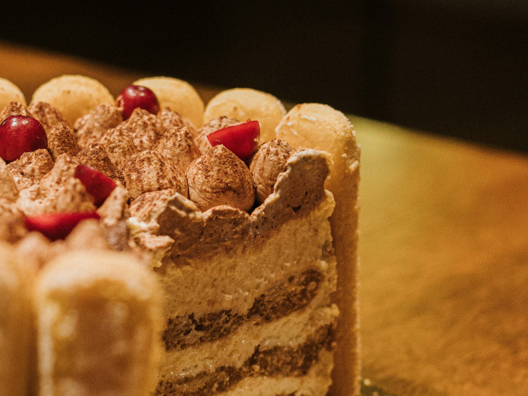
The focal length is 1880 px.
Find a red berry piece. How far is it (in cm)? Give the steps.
Position in the image: (58, 223)
Opposite edges: (27, 227), (98, 218)
Size in the image = √((98 − 27)² + (227 − 218)²) = 72 px
True size ≈ 1.9 cm
Distance from the camera = focal length × true size ÷ size in the image = 1880 × 1.9 ÷ 72 = 49.6 cm
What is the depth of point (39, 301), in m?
0.450
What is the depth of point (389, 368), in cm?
64.9
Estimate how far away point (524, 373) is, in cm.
65.1
